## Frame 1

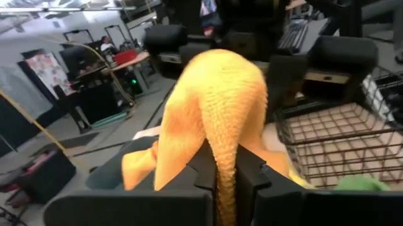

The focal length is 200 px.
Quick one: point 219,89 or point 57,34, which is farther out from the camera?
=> Point 57,34.
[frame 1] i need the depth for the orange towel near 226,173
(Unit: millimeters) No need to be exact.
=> 76 mm.
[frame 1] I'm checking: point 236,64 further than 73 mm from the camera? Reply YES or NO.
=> YES.
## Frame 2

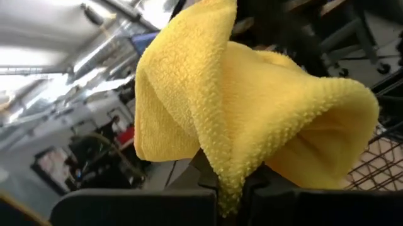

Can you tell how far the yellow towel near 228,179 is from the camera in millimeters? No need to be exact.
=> 71 mm.
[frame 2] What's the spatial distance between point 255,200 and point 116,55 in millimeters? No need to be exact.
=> 5040 mm.
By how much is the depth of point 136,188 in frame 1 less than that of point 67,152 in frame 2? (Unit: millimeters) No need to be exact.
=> 3685 mm.
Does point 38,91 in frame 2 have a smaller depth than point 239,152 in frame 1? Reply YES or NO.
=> NO.
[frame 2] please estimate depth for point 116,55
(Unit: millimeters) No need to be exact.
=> 4510 mm.
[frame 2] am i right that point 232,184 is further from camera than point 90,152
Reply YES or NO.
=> NO.
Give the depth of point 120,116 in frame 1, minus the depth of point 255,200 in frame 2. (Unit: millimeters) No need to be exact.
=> 3991 mm.
